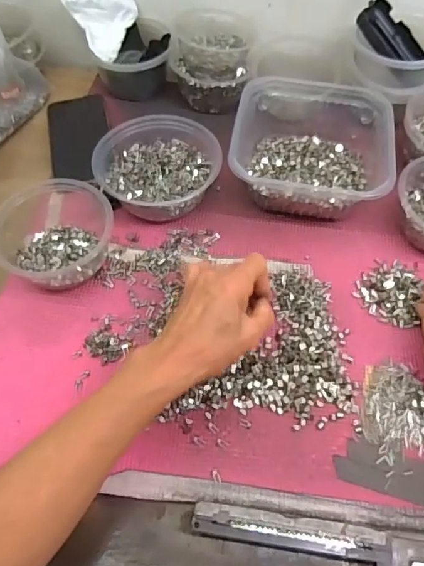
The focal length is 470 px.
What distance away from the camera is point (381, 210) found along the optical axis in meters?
0.55

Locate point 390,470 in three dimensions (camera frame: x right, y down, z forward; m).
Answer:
(0.151, 0.158, 0.400)

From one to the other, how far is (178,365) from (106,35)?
472 mm

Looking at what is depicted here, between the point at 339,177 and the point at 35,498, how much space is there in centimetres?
43.5

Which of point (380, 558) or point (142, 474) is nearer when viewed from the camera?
point (380, 558)

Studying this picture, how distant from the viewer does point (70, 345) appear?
1.509 ft

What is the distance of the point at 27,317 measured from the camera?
1.564ft

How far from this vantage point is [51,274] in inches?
18.35

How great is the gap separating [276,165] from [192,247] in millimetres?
149

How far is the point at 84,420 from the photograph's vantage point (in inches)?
13.31

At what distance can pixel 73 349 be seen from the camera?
0.46 metres

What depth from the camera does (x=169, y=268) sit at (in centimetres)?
49.7

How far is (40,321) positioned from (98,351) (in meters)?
0.07

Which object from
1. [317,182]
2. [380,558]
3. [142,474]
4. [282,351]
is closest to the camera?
[380,558]

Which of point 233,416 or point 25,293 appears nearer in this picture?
point 233,416

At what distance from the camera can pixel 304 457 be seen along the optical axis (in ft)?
1.33

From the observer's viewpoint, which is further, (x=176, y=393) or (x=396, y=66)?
(x=396, y=66)

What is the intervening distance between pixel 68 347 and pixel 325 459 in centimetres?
25.4

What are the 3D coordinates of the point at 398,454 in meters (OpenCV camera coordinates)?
(0.160, 0.147, 0.406)

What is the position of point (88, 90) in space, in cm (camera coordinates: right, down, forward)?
(-17.7, -27.5, 66.6)

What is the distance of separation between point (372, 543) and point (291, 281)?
0.780 ft

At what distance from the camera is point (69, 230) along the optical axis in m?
0.52

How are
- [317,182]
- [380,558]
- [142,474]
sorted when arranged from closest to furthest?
[380,558], [142,474], [317,182]
